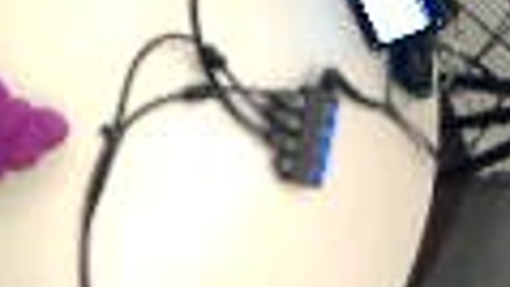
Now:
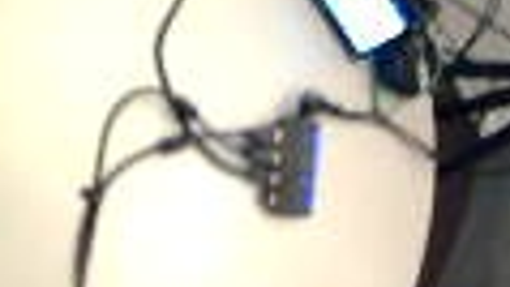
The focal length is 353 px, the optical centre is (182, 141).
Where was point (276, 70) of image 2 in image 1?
[301, 45]
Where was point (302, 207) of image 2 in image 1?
[313, 178]
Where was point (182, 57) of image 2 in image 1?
[213, 17]
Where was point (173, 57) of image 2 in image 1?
[207, 10]
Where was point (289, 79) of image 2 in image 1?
[313, 54]
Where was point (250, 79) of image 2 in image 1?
[276, 47]
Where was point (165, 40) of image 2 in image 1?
out of view
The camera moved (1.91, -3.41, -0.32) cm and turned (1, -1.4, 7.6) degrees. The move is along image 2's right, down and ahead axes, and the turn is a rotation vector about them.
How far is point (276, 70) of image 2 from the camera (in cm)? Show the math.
In image 1: (301, 45)
Lens distortion: too large to triangulate
Depth ≈ 30.3 cm
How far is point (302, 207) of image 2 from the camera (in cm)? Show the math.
In image 1: (313, 178)
Lens distortion: too large to triangulate
Depth ≈ 26.1 cm
